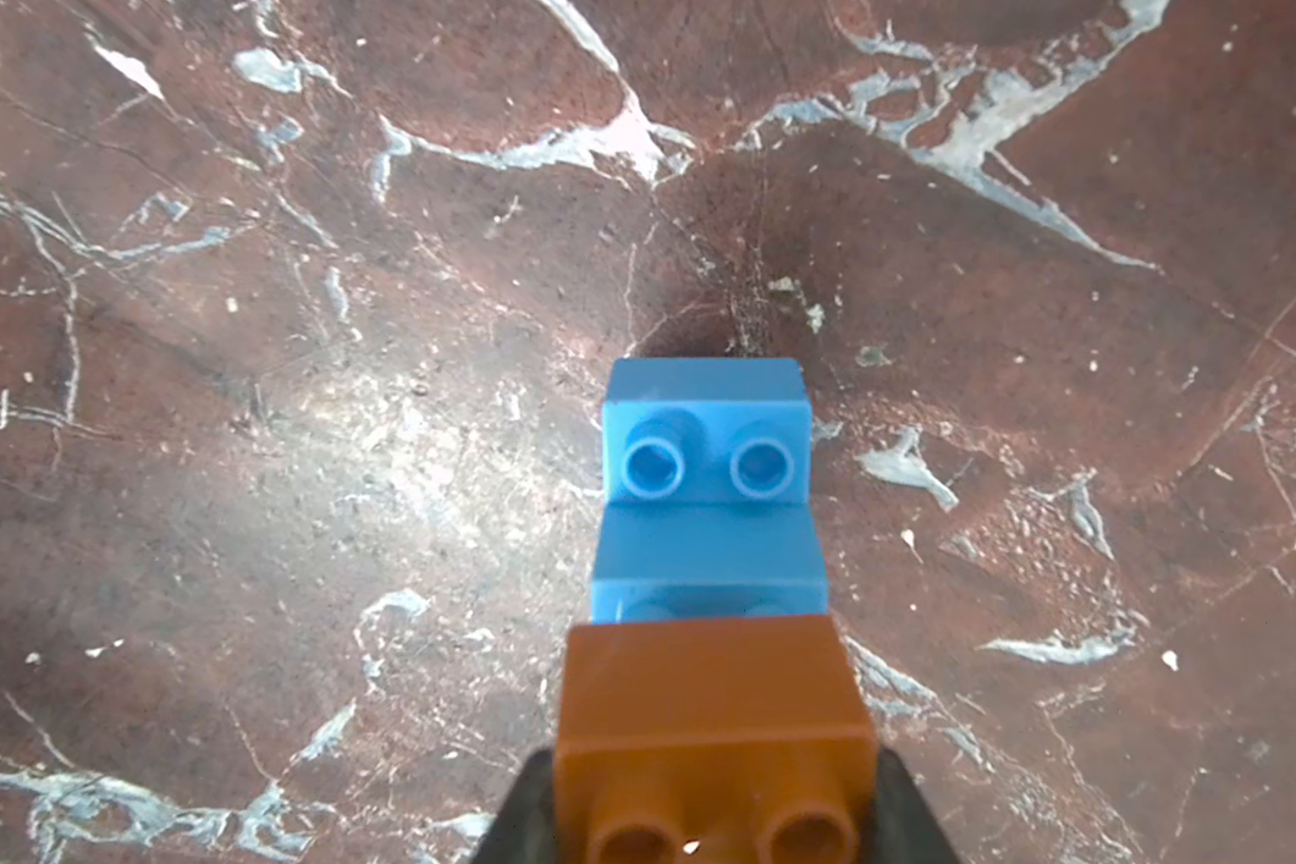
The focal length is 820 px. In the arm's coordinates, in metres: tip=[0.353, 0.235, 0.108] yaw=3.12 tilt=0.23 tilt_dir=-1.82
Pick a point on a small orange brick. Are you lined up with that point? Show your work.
Small orange brick: pixel (716, 744)
Going straight down, the gripper lands at: (711, 789)
Error right in the picture ≈ 0.000 m
Error up in the picture ≈ 0.016 m
Picture right, in the arm's axes = (cos(yaw), sin(yaw)) = (cos(3.12), sin(3.12)) = (-1.000, 0.022)
Picture up, in the arm's axes = (-sin(yaw), cos(yaw)) = (-0.022, -1.000)
Move = error right · picture right + error up · picture up = 0.000 · (-1.000, 0.022) + 0.016 · (-0.022, -1.000) = (0.000, -0.016) m
Target = tip + move = (0.353, 0.235) + (0.000, -0.016) = (0.353, 0.219) m
Distance to move = √(0.000² + (-0.016)²) = 0.016 m
Lined up (within 0.02 m)? 0.016 < 0.02, so yes
